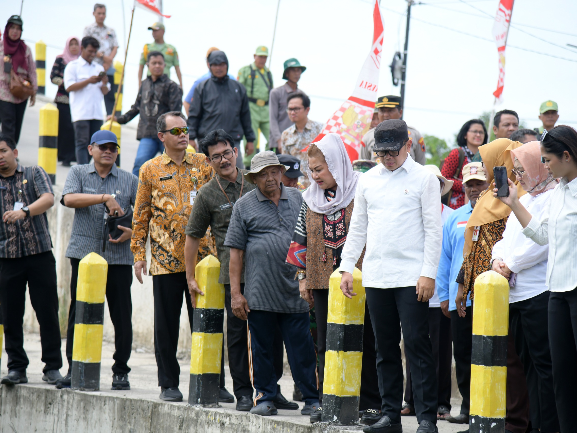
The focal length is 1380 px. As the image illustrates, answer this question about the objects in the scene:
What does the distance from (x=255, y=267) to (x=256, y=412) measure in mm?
1048

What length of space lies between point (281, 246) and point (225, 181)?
3.78ft

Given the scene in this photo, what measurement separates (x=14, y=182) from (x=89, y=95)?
7.52 m

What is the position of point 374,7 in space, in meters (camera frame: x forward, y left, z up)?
(13.84, -0.87, 2.09)

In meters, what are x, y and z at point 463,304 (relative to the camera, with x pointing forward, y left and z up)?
(9.04, -1.15, -0.58)

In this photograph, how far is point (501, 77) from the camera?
1583 cm

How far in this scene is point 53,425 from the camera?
11911 millimetres

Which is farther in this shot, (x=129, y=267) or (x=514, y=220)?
(x=129, y=267)

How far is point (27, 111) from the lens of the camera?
35.4 metres

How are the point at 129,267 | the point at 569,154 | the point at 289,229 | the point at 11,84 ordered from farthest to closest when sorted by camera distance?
1. the point at 11,84
2. the point at 129,267
3. the point at 289,229
4. the point at 569,154

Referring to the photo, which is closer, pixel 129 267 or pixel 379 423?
pixel 379 423

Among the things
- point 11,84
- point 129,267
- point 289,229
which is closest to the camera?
point 289,229

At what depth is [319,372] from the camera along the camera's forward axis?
9.32 meters

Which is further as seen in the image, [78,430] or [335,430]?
[78,430]

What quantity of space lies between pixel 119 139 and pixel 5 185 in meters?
10.0

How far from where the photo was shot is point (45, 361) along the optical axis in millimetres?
12693

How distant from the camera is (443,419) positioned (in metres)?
10.3

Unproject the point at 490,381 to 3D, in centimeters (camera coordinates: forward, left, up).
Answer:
(729, -107, -87)

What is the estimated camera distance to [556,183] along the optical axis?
335 inches

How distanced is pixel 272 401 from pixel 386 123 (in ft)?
8.06

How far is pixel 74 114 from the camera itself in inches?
802

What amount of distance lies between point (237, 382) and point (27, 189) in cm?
367

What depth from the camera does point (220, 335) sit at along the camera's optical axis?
34.0 feet
